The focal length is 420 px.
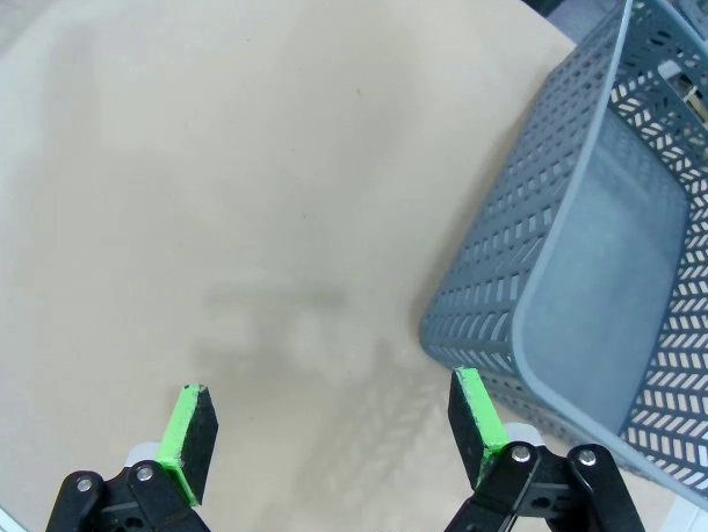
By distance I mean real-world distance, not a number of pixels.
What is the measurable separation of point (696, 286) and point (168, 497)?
1.302 ft

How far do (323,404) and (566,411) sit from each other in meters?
0.15

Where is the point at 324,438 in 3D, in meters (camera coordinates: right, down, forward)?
(-0.018, 0.103, 0.241)

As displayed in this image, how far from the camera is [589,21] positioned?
5.147 feet

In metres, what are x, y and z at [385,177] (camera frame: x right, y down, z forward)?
(0.021, -0.058, 0.272)

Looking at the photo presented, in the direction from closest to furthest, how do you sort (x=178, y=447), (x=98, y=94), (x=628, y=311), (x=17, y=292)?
(x=178, y=447), (x=17, y=292), (x=98, y=94), (x=628, y=311)

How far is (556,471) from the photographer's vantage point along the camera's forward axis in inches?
3.49

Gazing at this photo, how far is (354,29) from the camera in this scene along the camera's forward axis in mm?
286

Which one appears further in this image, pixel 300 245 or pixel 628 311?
pixel 628 311

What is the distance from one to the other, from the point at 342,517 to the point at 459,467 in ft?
0.27

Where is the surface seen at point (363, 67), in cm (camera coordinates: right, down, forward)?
(0.7, -14.2, 28.2)

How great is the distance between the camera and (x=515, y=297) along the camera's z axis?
0.15 meters

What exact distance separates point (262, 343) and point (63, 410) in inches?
5.48

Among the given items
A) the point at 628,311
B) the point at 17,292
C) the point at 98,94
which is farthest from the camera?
the point at 628,311

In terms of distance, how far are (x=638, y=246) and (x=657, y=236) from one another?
0.108 feet

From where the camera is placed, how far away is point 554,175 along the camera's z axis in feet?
0.59

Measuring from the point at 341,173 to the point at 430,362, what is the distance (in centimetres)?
13.2

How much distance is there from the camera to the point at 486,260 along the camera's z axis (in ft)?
0.68

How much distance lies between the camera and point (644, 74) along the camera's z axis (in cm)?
26.9

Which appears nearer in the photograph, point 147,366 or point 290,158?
point 147,366

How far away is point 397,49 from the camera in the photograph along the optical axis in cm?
29.0

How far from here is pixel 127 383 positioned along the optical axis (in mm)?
222

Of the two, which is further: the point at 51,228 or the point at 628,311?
the point at 628,311
